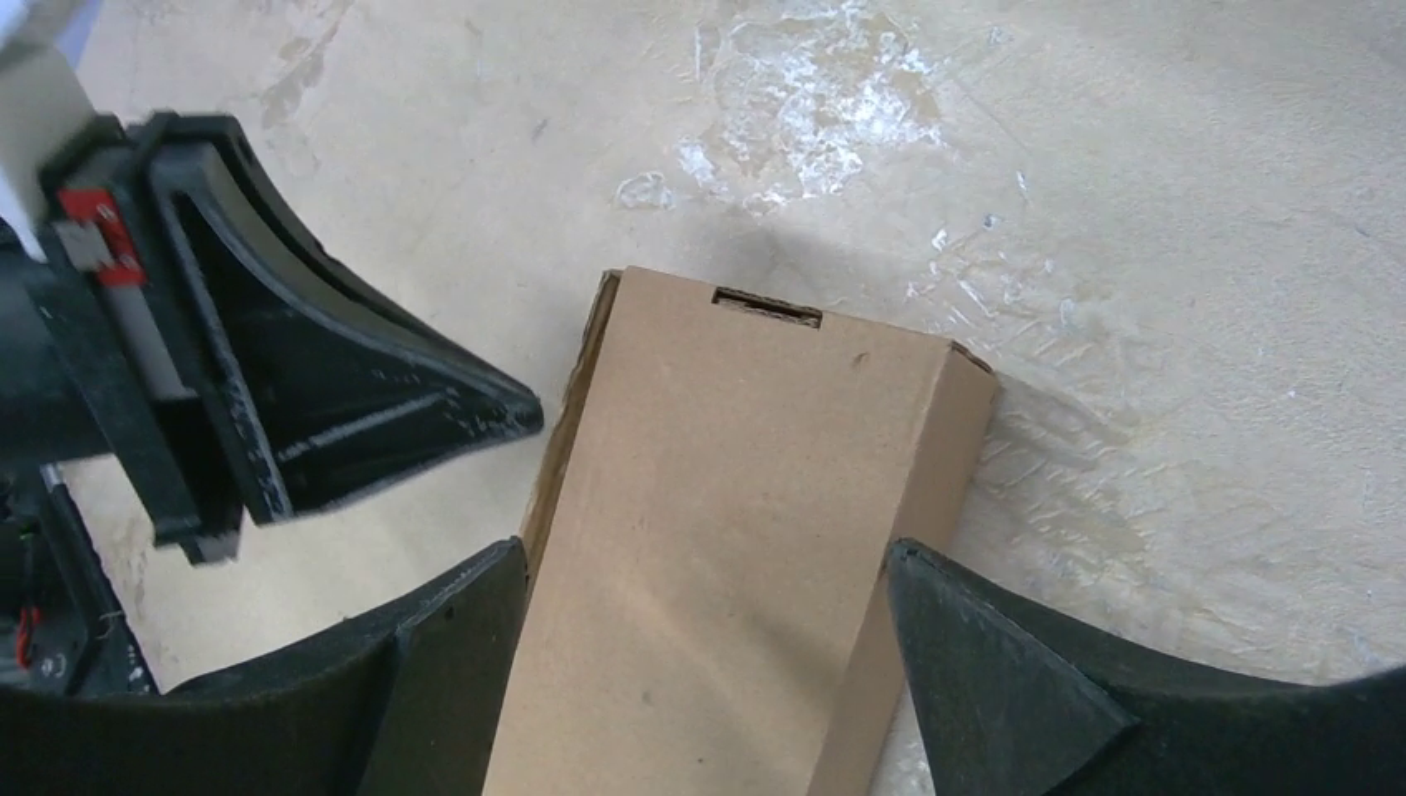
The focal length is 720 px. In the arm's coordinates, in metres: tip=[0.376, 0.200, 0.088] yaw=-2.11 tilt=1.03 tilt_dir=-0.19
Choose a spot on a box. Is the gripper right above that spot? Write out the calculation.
Box: pixel (763, 446)
Where the gripper would land: (756, 531)
Gap right in the image: about 0.003 m
Gap up in the image: about 0.019 m
Image right, in the arm's axes = (cos(yaw), sin(yaw)) = (cos(-2.11), sin(-2.11)) = (-0.513, -0.858)
Image up, in the arm's axes = (-sin(yaw), cos(yaw)) = (0.858, -0.513)
Move = gap right * image right + gap up * image up = 0.003 * (-0.513, -0.858) + 0.019 * (0.858, -0.513) = (0.015, -0.012) m
Target = tip + move = (0.376, 0.200) + (0.015, -0.012) = (0.391, 0.188) m
Distance to move = sqrt(0.015^2 + (-0.012)^2) = 0.019 m
Lined up (within 0.02 m)? 0.019 < 0.02, so yes
